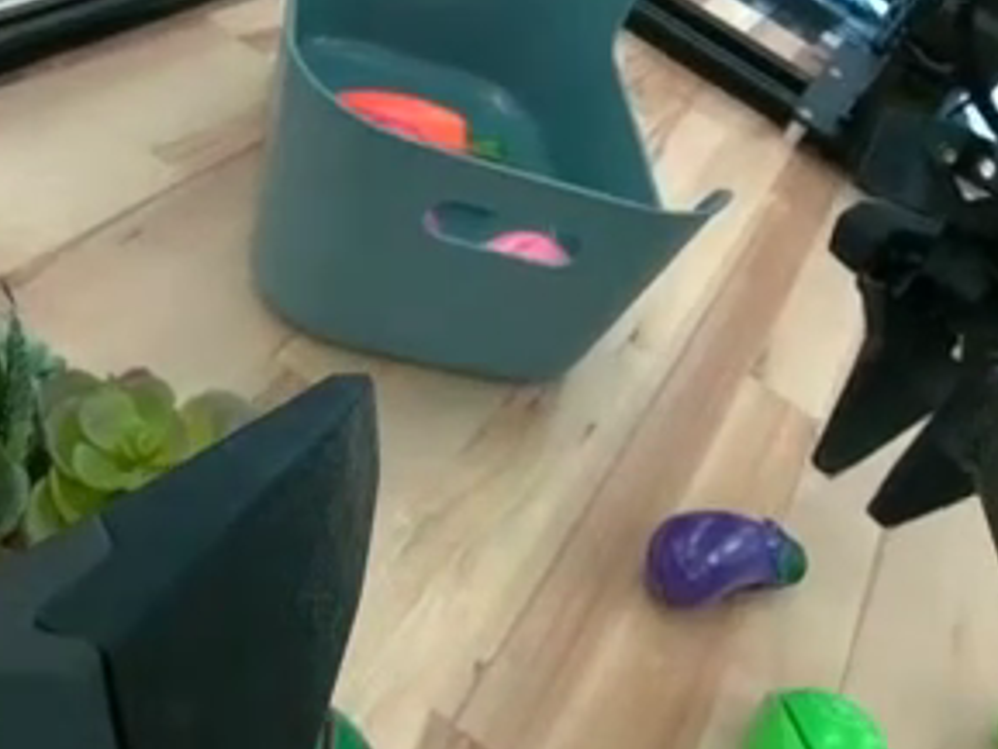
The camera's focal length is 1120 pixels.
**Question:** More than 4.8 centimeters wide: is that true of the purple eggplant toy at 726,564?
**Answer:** No.

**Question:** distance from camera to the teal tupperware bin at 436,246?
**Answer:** Roughly 42.0 centimeters.

